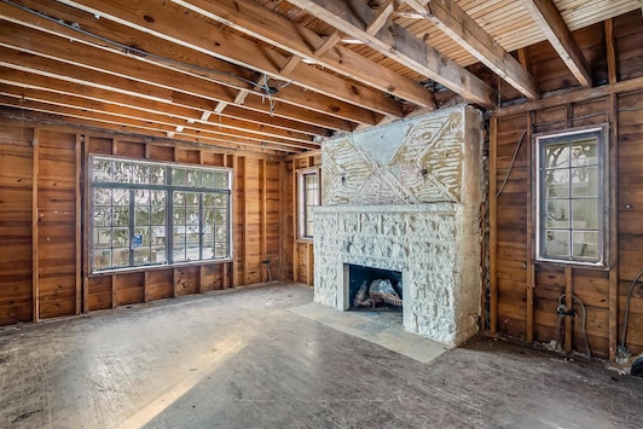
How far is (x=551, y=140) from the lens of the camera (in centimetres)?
359

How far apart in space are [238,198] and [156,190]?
1.55m

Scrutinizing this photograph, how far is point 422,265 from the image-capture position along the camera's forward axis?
3.94m

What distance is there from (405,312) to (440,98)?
2.65 m

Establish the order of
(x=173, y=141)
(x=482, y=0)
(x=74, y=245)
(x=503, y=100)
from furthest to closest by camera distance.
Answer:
(x=173, y=141), (x=74, y=245), (x=503, y=100), (x=482, y=0)

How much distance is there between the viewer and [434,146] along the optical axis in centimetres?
400

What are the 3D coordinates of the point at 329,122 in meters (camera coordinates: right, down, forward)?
(0.11, -1.33, 4.78)

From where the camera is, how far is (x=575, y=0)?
235 cm

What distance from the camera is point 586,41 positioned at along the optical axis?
10.7 ft

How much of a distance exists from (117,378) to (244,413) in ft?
4.47

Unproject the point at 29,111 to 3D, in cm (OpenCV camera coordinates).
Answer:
(-380, -133, 425)

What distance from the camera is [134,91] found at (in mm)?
3383

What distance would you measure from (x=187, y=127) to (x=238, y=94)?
1.68 meters

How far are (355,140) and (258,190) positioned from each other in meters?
2.72

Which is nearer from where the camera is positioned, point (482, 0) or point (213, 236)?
point (482, 0)

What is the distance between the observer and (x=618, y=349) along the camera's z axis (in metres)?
3.12

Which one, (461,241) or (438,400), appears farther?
(461,241)

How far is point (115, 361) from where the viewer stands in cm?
324

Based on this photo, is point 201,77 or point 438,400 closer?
point 438,400

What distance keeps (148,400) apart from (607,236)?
14.3 feet

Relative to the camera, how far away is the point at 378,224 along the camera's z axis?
4.46 m

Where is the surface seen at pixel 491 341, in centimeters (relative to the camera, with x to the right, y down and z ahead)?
(194, 146, 376)

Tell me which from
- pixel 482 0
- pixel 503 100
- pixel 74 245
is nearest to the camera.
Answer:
pixel 482 0
